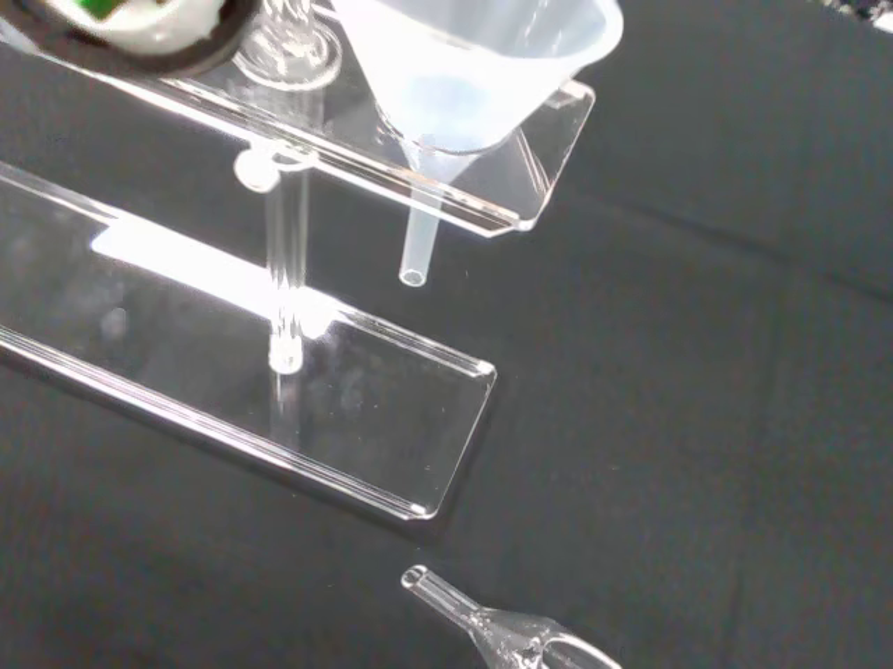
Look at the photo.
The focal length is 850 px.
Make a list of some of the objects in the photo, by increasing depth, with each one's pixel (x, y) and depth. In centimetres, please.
- clear glass tube: [505, 640]; 35.9 cm
- clear acrylic rack: [260, 363]; 42.6 cm

